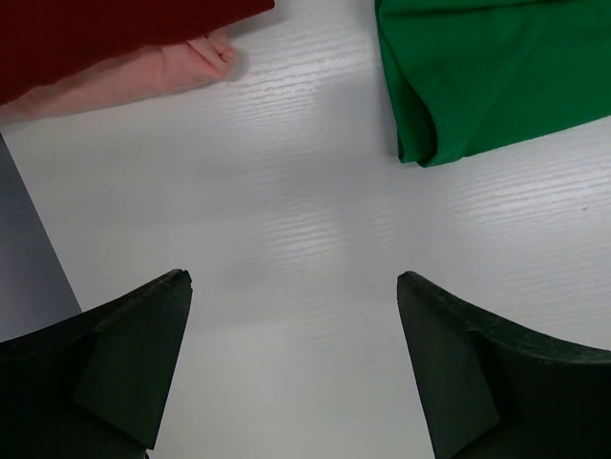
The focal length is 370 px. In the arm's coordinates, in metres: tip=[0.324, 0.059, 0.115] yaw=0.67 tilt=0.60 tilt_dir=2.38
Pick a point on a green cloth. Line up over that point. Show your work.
Green cloth: at (487, 76)
Going straight down, the gripper lands at: (313, 214)
Error right in the picture: about 0.092 m
Error up in the picture: about 0.081 m
Picture right, in the arm's axes = (cos(yaw), sin(yaw)) = (cos(0.67), sin(0.67)) = (0.784, 0.621)
Picture up, in the arm's axes = (-sin(yaw), cos(yaw)) = (-0.621, 0.784)
Move = error right * picture right + error up * picture up = 0.092 * (0.784, 0.621) + 0.081 * (-0.621, 0.784) = (0.022, 0.121) m
Goal = tip + move = (0.324, 0.059) + (0.022, 0.121) = (0.346, 0.180) m
Length of the move = sqrt(0.022^2 + 0.121^2) = 0.123 m
Lined up before moving (within 0.02 m)? 0.123 >= 0.02, so no
